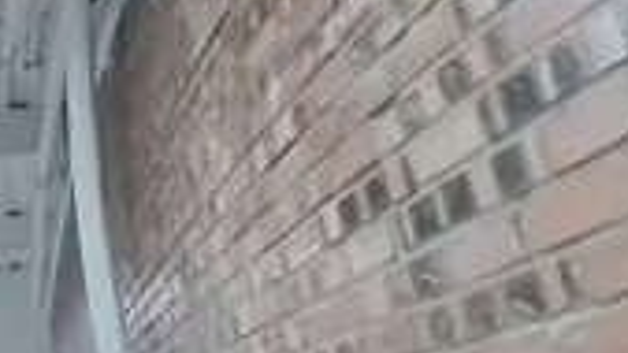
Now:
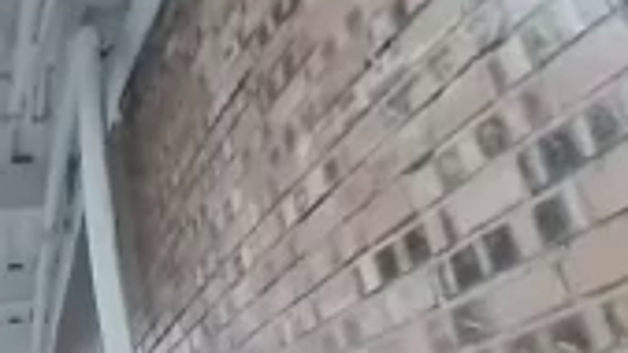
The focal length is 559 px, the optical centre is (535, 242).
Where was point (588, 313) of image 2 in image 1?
[544, 271]
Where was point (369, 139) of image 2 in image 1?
[335, 82]
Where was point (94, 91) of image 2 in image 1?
[83, 35]
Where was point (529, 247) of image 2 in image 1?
[487, 198]
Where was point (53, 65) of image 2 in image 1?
[47, 9]
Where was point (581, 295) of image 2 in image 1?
[537, 251]
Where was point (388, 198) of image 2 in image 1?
[351, 144]
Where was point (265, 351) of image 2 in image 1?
[237, 300]
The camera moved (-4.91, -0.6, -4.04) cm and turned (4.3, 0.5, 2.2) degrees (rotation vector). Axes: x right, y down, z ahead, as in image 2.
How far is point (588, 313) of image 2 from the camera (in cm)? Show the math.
Same point in image 1: (544, 271)
Lens distortion: small
With the camera's turn undone = (544, 271) rotated by (-4.3, -0.5, -2.2) degrees = (541, 313)
Disparity in x = 541 - 588 = -47 px
Pixels from centre = 541 - 535 = 6 px
Depth = (focal length * move right - pixels from centre * move ahead) / disparity = (559 * (-4.91) - 6 * (-4.04)) / (-47) = (-2744.69 - (-24.24)) / (-47) = -2720.45 / (-47) = 57.9 cm
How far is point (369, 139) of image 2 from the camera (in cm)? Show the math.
Same point in image 1: (335, 82)
Lens distortion: too large to triangulate
Depth by eye: about 78.9 cm
